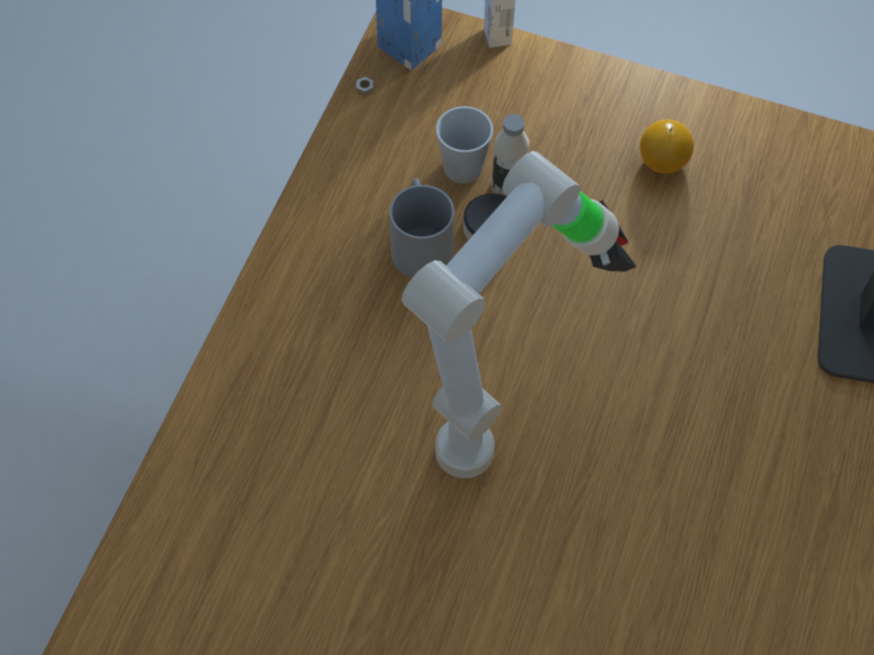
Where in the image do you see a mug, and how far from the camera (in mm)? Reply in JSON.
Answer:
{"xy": [421, 220], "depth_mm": 2036}

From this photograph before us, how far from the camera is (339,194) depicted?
82.09 inches

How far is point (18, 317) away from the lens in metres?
2.700

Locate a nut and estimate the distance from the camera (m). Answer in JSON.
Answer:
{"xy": [365, 90], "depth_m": 2.166}

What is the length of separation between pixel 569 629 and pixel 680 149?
2.433 ft

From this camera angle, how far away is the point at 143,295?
2.726 m

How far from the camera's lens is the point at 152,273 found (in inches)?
108.33

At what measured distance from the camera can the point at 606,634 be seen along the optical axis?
5.758 feet

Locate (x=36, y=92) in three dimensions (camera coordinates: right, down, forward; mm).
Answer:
(-868, -508, 2973)

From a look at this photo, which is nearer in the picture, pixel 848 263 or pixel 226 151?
pixel 848 263

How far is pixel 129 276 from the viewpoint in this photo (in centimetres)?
274.8

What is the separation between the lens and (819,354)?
194.6 centimetres

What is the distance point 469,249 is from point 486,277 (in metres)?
0.036

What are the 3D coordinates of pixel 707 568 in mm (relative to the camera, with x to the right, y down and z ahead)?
(354, 316, 1799)

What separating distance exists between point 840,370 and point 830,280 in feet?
0.484

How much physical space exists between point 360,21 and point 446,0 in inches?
8.00

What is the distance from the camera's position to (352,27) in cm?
306.9

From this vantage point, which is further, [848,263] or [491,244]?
[848,263]

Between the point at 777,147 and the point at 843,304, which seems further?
the point at 777,147
